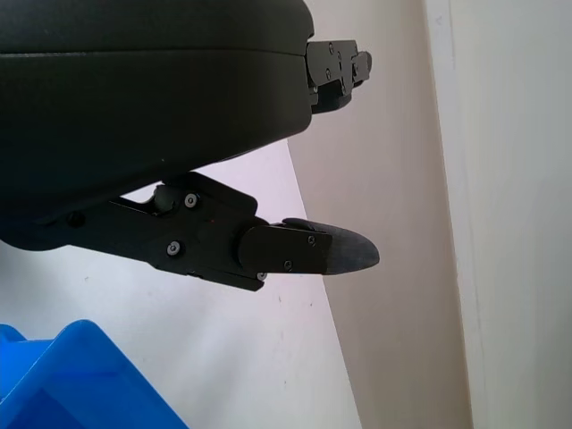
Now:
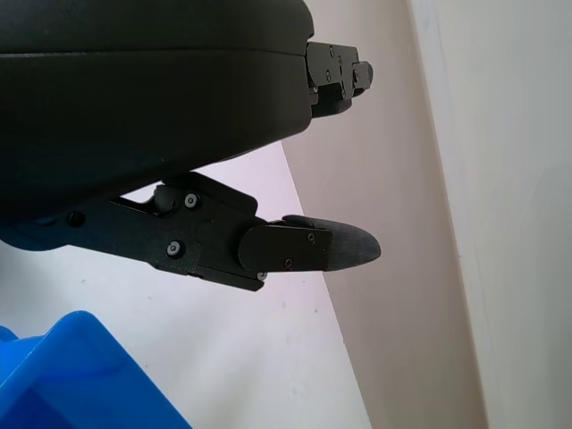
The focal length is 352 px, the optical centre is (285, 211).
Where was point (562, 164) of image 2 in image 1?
[565, 177]
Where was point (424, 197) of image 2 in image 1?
[425, 201]
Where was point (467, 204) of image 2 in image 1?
[467, 209]
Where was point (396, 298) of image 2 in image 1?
[390, 297]
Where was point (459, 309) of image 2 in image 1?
[452, 311]
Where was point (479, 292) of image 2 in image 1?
[472, 296]
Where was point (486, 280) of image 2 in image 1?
[480, 284]
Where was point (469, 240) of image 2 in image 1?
[466, 245]
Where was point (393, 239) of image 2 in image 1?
[391, 240]
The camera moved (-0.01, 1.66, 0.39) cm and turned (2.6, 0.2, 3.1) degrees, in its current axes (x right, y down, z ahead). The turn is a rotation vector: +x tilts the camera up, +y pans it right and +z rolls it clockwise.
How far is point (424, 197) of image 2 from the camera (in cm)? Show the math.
In image 1: (425, 201)
Lens distortion: small
With the camera's turn undone = (425, 201) rotated by (-2.6, -0.2, -3.1) degrees = (423, 209)
Parallax in y = 209 - 197 = 12 px
Pixels from centre = 209 - 211 = -2 px
Depth = (focal length * move down - pixels from centre * move ahead) / parallax = (352 * 1.66 - (-2) * 0.39) / 12 = (584.32 - (-0.78)) / 12 = 585.1 / 12 = 48.8 cm
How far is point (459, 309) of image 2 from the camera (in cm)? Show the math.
In image 1: (452, 311)
Lens distortion: small
With the camera's turn undone = (452, 311) rotated by (-2.6, -0.2, -3.1) degrees = (458, 319)
Parallax in y = 319 - 309 = 10 px
Pixels from centre = 319 - 211 = 108 px
Depth = (focal length * move down - pixels from centre * move ahead) / parallax = (352 * 1.66 - 108 * 0.39) / 10 = (584.32 - 42.12) / 10 = 542.2 / 10 = 54.2 cm
